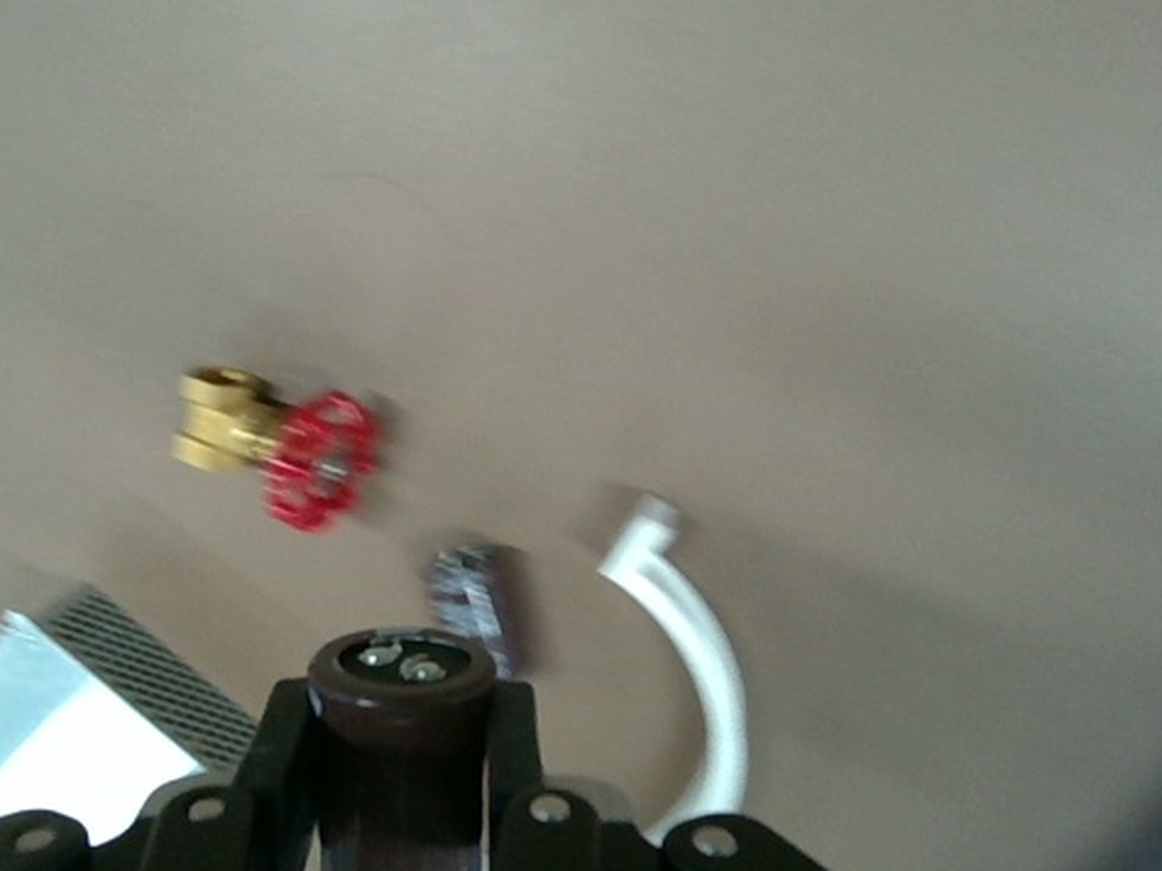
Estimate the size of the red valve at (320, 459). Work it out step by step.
True span ≈ 4.8 cm
Edge pixels: (288, 524), (351, 399)
Span in the image = √((351 - 288)² + (524 - 399)²) = 140 px
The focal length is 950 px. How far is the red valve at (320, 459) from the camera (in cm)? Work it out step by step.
Depth = focal length × true span / span in the image = 950 × 4.8 / 140 = 32.6 cm
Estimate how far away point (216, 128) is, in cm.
34.6
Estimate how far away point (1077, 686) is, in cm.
31.3
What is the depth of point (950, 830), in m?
0.34
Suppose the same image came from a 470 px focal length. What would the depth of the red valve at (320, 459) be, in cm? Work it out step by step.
Depth = focal length × true span / span in the image = 470 × 4.8 / 140 = 16.1 cm
